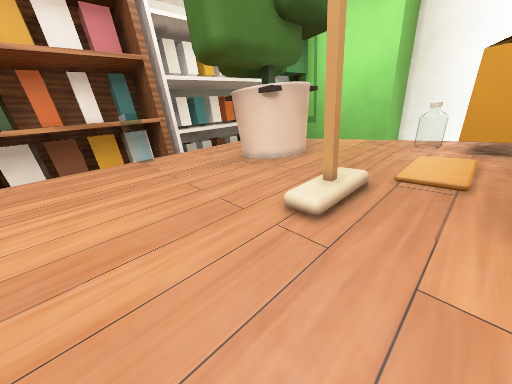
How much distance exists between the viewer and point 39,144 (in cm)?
158.2

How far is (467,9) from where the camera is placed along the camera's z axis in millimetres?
1622

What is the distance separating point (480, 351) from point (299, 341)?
15.0cm

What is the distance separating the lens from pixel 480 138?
2.093ft

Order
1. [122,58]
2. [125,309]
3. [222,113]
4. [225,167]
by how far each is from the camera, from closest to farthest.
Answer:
[125,309] → [225,167] → [122,58] → [222,113]

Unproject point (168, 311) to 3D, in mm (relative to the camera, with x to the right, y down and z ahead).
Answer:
(-104, 142, 227)

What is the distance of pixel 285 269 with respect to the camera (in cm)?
26.9

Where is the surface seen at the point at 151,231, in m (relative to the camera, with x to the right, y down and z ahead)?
(-0.221, 0.083, 0.405)

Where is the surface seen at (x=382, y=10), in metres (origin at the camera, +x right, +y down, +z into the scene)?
(1.123, -1.611, 1.703)

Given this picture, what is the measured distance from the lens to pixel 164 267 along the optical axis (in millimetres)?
298

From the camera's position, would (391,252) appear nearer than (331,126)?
Yes

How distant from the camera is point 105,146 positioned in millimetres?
1621

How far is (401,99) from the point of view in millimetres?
2043

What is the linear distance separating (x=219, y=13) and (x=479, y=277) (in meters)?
0.913

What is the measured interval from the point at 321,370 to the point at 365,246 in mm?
188

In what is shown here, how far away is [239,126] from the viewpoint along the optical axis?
98.0 cm

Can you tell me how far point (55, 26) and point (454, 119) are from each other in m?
3.390

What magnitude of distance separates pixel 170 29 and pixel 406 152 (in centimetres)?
213.0

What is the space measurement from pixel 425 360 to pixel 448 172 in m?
0.521

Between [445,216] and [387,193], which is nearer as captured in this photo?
[445,216]

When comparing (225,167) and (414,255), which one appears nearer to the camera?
(414,255)

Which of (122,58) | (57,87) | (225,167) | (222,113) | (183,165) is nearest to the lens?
(225,167)

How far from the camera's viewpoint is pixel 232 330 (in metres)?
0.199
